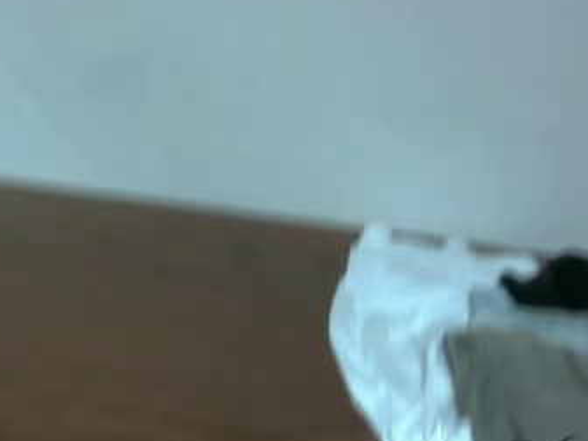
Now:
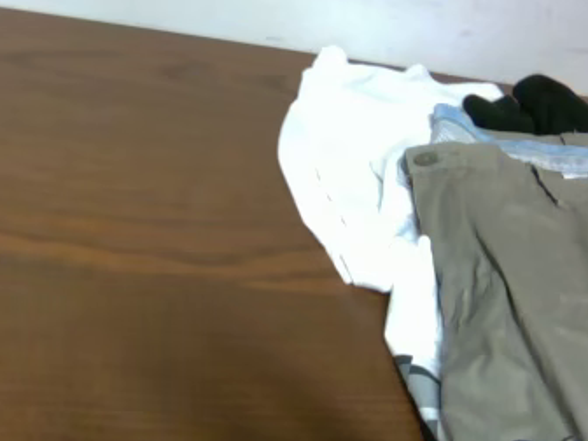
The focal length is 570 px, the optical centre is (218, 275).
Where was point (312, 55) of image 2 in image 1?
[358, 229]
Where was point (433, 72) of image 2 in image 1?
[473, 242]
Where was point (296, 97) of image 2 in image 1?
[344, 274]
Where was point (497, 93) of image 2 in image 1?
[533, 266]
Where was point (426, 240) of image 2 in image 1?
[467, 423]
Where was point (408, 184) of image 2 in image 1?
[449, 366]
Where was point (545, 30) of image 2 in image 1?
[574, 207]
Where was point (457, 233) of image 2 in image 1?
[495, 420]
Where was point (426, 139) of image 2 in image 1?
[464, 318]
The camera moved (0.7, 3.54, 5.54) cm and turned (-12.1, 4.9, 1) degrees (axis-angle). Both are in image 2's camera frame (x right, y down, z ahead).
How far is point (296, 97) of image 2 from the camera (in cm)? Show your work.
In image 1: (344, 274)
Lens distortion: small
Without the rotation = (344, 274) rotated by (12.1, -4.9, -1) degrees = (295, 151)
Parallax in y = 151 - 97 = 54 px
Pixels from centre = 151 - 275 = -124 px
Depth = (focal length * move down - pixels from centre * move ahead) / parallax = (570 * 3.54 - (-124) * 5.54) / 54 = (2017.8 - (-686.96)) / 54 = 2704.76 / 54 = 50.1 cm
